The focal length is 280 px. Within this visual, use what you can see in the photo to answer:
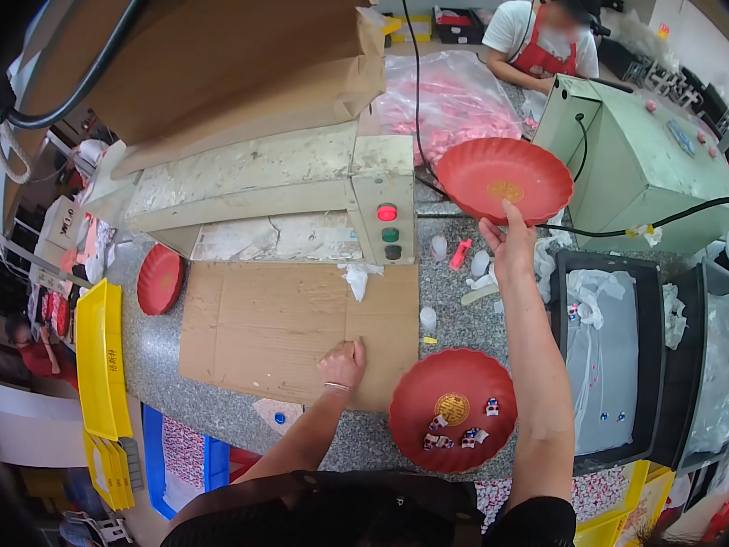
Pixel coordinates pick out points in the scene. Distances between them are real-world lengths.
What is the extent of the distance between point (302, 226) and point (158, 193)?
35.8 centimetres

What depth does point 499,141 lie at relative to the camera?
0.487m

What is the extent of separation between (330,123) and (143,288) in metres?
0.833

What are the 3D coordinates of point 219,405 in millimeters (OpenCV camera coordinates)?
(-383, 343, 603)

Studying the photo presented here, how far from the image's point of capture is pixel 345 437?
0.522 m

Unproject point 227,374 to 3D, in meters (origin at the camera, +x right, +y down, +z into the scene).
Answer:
(-0.351, 0.254, 0.620)

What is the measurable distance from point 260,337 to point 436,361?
0.403 m

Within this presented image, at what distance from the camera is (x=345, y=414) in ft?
1.762

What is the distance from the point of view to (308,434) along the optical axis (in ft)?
1.140

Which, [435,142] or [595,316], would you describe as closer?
[595,316]

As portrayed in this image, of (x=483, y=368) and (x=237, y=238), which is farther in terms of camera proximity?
(x=237, y=238)

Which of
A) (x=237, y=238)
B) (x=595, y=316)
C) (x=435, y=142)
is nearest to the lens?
(x=595, y=316)

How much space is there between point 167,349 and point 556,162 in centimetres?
110.4

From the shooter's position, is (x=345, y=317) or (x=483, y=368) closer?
(x=483, y=368)

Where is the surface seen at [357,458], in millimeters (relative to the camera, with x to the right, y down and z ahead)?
(-22, 395, 506)

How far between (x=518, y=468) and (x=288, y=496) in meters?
0.253

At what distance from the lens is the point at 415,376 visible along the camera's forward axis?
1.635ft

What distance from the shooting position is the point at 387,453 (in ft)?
1.629

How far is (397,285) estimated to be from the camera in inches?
23.11

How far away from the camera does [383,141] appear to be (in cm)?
36.1

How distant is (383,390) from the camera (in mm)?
529

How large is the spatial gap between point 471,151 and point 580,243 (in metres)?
0.351

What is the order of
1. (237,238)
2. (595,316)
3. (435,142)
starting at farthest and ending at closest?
(237,238), (435,142), (595,316)
